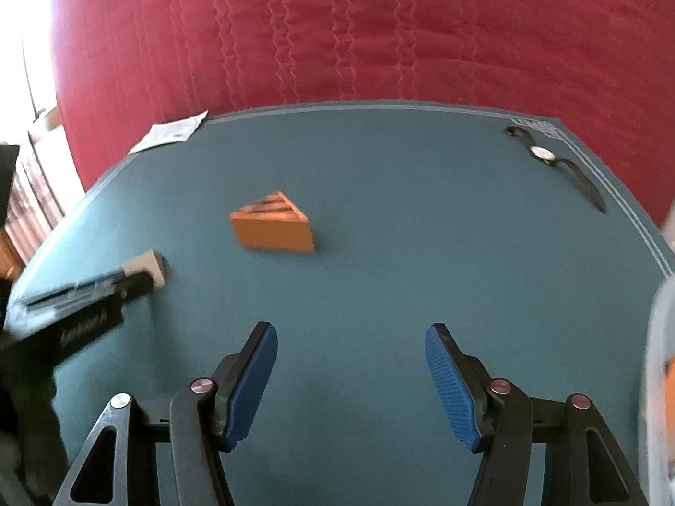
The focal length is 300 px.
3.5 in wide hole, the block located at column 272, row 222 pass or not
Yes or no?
yes
